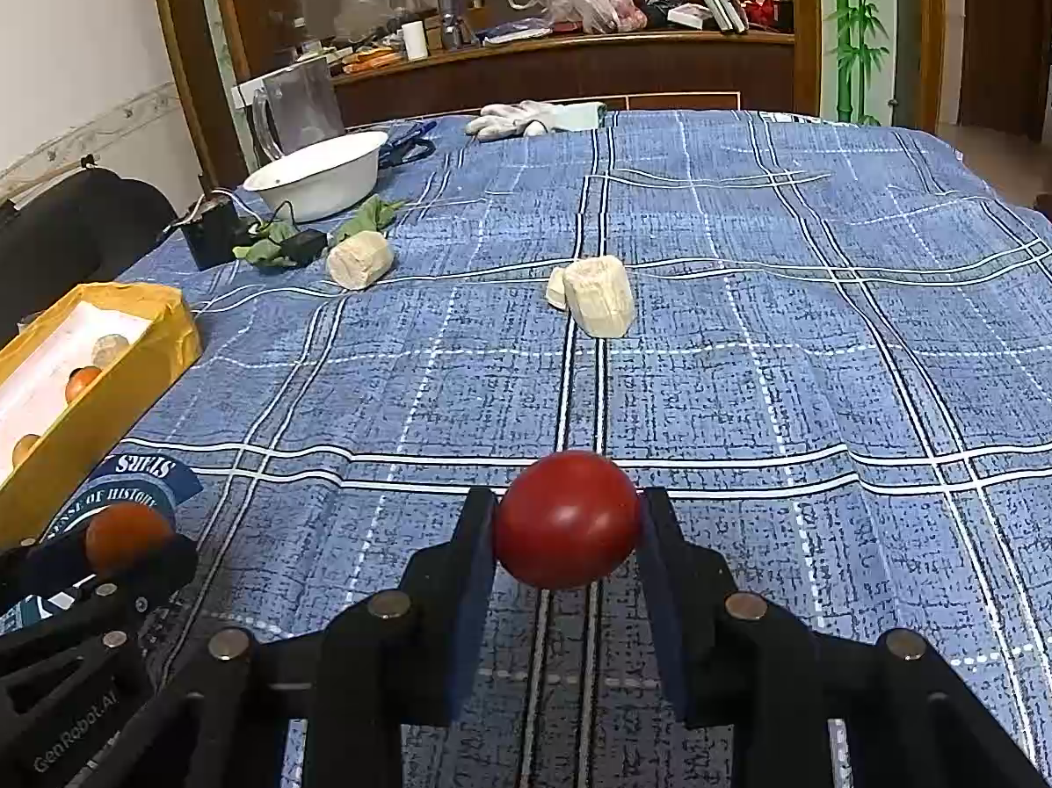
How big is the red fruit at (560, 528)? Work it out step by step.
Physical size ≈ 3.0 cm
Endpoints: (513, 576), (620, 469)
Apparent size = √((620 - 513)² + (576 - 469)²) = 151 px
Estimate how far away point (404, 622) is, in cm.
7.0
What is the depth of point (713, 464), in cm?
18.6
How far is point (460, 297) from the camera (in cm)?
28.6
